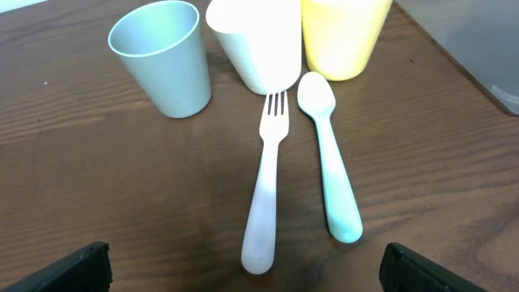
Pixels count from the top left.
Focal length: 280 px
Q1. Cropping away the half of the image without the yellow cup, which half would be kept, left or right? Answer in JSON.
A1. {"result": "right"}

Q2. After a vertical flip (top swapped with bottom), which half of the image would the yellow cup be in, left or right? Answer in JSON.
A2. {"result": "right"}

